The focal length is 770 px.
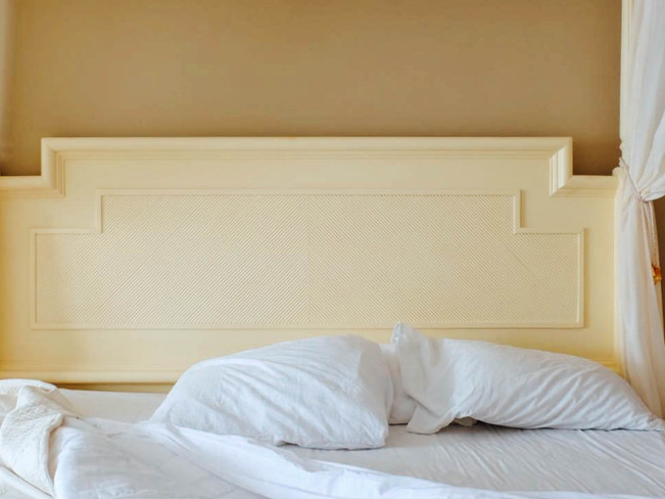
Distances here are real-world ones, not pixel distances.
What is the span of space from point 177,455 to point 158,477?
32 cm

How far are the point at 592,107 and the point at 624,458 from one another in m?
1.29

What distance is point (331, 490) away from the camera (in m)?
1.52

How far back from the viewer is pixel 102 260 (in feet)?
8.38

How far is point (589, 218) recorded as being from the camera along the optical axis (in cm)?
266

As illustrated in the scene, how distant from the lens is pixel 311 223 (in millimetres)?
2586

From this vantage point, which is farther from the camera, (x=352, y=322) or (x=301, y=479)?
(x=352, y=322)

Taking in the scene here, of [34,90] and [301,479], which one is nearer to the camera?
[301,479]

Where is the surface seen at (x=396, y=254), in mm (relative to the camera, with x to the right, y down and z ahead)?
(216, 15, 2616)

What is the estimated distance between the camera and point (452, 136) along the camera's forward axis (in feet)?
8.74

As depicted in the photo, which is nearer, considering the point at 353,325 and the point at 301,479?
the point at 301,479

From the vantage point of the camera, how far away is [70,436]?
5.02 feet

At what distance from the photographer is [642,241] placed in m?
2.54

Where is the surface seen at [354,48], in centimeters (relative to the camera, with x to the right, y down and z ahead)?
(8, -70, 266)

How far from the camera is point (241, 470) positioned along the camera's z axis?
1671mm

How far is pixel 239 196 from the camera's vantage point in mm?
2572

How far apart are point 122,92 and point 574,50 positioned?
1583 millimetres

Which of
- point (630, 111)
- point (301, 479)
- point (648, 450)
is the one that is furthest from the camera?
point (630, 111)

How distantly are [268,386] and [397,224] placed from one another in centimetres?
80

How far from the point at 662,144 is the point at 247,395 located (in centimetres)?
145

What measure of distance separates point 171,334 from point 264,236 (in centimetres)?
46

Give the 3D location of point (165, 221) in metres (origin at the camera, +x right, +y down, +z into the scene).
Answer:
(-0.56, -0.09, 2.56)

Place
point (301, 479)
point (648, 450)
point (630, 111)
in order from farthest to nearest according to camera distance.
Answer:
point (630, 111) > point (648, 450) > point (301, 479)
